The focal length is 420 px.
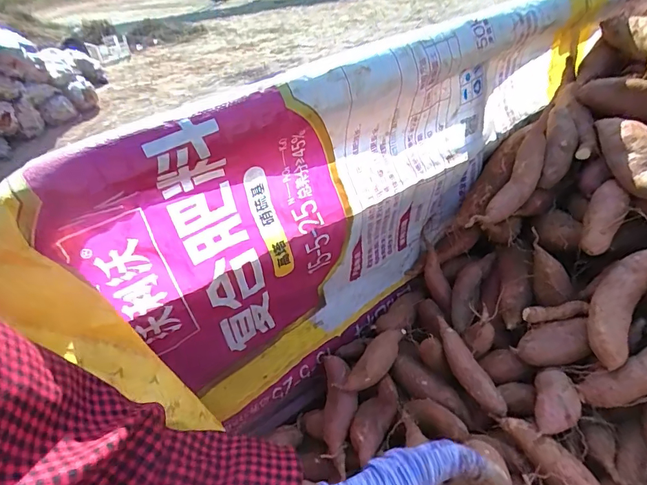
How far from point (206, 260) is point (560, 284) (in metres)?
0.456

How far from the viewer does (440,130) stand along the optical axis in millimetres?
565

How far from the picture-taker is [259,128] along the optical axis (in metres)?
0.385

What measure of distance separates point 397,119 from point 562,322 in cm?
33.3

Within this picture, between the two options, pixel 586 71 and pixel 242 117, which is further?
pixel 586 71

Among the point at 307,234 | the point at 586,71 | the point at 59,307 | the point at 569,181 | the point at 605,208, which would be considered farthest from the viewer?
the point at 586,71

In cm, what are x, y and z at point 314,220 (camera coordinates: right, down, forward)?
(-1.0, -2.5, 48.1)

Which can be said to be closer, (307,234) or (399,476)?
(399,476)

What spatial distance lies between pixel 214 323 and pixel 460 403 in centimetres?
34.2

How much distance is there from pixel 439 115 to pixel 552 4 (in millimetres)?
245

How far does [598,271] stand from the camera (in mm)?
575

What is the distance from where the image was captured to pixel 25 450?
226 millimetres

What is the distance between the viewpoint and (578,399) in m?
0.491

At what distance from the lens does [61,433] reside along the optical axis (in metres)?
0.256

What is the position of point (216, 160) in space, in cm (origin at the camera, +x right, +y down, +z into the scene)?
(-9.6, -7.4, 37.6)

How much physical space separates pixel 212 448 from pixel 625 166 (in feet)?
1.864

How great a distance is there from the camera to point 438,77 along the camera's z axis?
495 millimetres

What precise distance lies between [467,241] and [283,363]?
334 millimetres

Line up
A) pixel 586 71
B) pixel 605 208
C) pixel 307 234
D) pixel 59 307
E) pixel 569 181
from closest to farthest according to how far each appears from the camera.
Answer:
pixel 59 307 < pixel 307 234 < pixel 605 208 < pixel 569 181 < pixel 586 71

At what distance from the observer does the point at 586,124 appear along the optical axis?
0.596 meters

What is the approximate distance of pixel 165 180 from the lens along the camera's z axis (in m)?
0.358

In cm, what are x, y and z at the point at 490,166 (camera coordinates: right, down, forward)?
(25.4, -11.7, 64.5)
